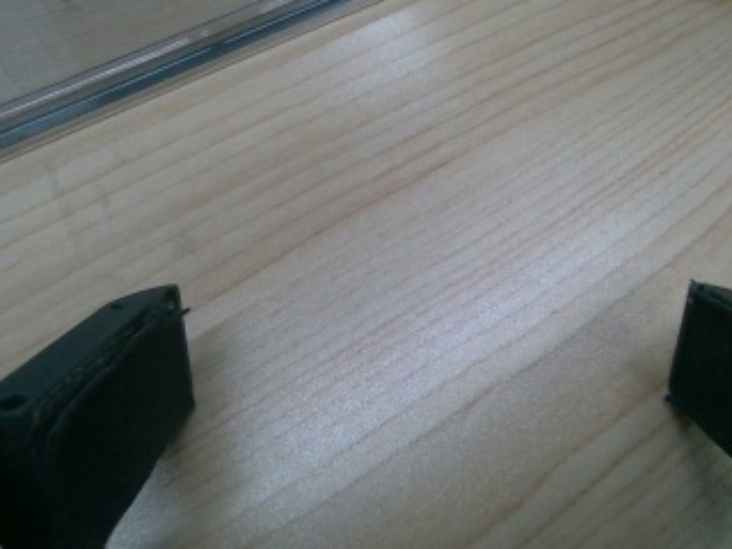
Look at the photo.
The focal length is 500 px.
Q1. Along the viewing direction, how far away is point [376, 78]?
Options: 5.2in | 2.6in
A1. 5.2in

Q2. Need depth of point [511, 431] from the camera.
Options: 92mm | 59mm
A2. 92mm

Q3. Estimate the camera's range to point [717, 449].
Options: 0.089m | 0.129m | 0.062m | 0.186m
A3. 0.089m

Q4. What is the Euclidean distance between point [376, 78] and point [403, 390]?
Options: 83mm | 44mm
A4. 83mm

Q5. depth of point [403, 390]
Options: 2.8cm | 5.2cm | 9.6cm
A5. 9.6cm

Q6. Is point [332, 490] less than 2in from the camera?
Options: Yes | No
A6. No

